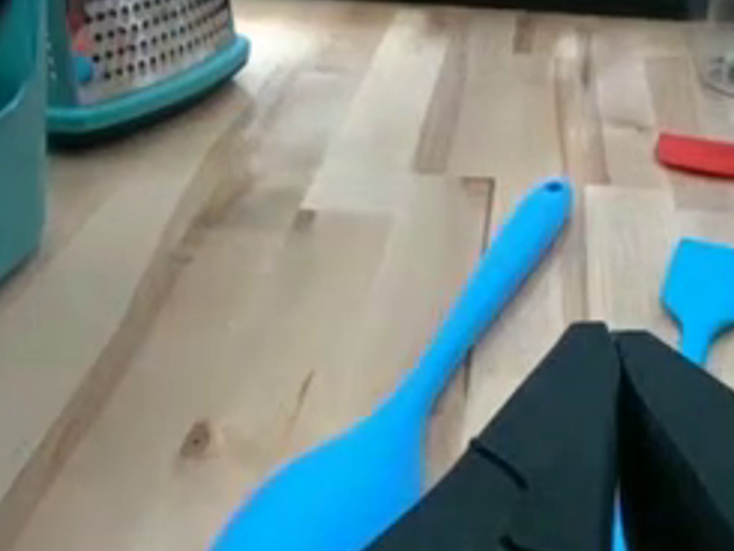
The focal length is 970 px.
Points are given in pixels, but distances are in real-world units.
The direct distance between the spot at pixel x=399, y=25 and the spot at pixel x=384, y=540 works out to 0.64 m.
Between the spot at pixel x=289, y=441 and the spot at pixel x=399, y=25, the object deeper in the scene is the spot at pixel x=399, y=25.
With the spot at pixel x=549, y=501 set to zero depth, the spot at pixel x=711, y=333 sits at 0.29 m.
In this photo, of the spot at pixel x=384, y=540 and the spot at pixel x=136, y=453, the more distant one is the spot at pixel x=136, y=453.
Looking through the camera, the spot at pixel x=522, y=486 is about 0.07 m away.
